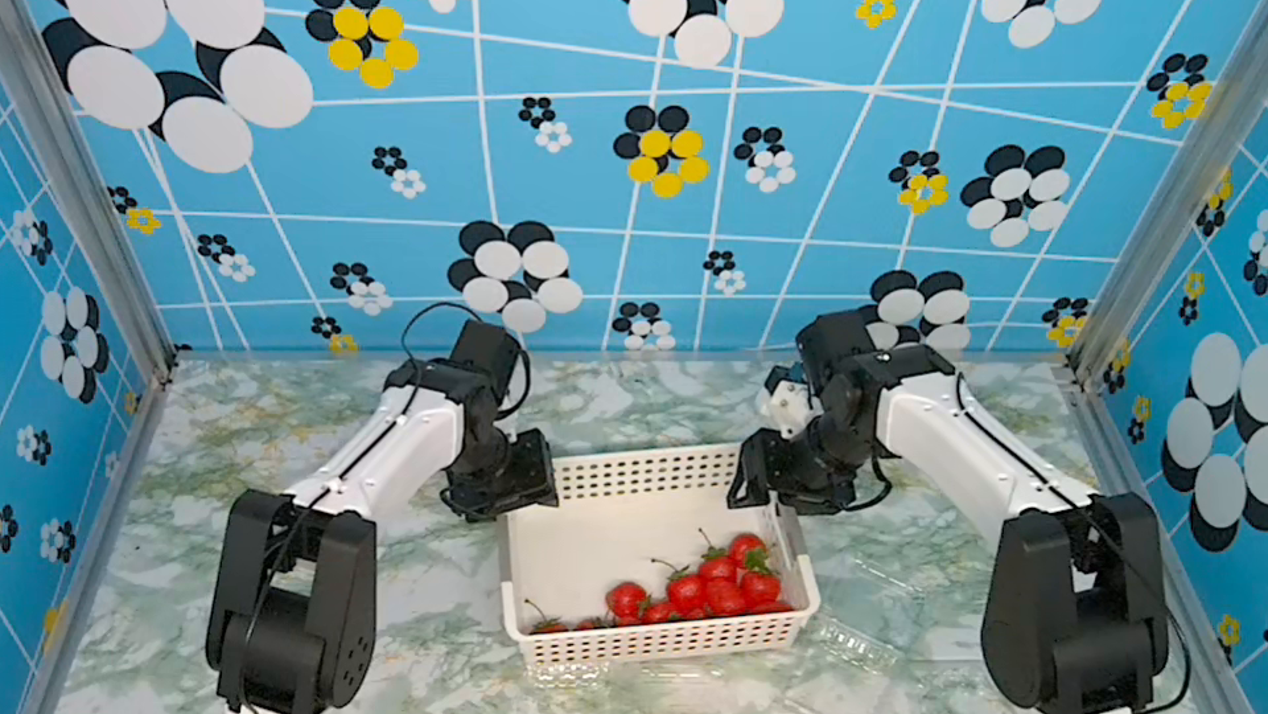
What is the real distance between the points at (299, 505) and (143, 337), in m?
0.709
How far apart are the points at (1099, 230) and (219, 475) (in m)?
1.047
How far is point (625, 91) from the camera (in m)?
0.995
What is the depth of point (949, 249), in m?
1.129
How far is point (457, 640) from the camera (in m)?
0.982
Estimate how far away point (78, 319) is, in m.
1.104
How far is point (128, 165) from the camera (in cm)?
104.9
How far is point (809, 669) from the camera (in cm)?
96.3
